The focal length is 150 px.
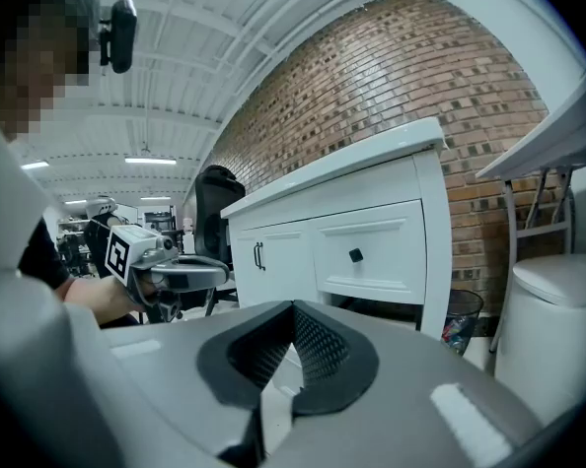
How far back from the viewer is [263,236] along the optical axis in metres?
0.622

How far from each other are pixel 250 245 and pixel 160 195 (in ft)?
15.353

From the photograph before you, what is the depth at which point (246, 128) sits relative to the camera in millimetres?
1521

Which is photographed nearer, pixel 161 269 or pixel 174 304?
pixel 161 269

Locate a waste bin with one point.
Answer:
(464,317)

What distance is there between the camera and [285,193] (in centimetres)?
48.2

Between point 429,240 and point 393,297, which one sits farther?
point 393,297

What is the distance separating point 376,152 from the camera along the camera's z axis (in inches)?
9.88

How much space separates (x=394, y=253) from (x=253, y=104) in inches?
80.21

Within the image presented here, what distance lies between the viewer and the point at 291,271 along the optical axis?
52.1 cm

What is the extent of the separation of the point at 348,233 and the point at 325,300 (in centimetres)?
23.9

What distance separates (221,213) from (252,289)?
48.3cm

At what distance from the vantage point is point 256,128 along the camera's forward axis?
1.358 m

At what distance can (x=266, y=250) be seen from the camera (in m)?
0.616

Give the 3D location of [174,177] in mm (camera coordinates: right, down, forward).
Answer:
(-3496, -1629, 3520)

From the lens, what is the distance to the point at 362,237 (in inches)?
12.95

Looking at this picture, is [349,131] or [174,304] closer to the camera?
[174,304]

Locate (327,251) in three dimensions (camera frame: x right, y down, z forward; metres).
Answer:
(0.094, 0.049, 0.406)
